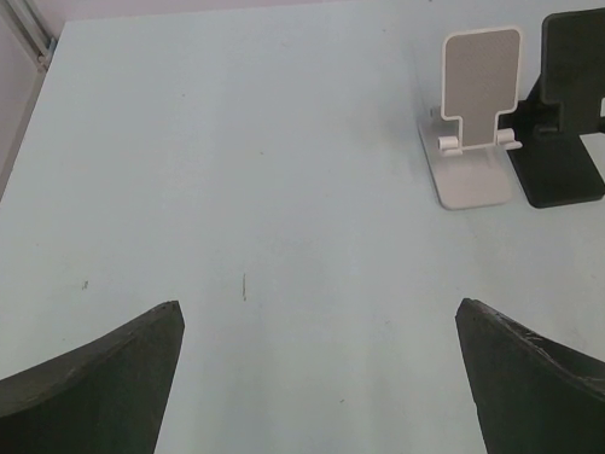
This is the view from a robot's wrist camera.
**Question:** Along the viewing direction, how far away is point x=297, y=386?
**Answer:** 13.6 in

**Question:** Quick one: depth of point x=98, y=208?
**Answer:** 17.8 in

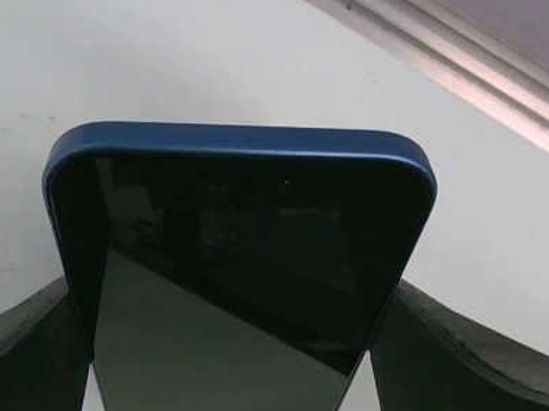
**Question:** Along the viewing direction, how far away is point x=282, y=70?
**Answer:** 12.9 in

**Question:** Quick one: depth of point x=437, y=127?
**Answer:** 13.2 in

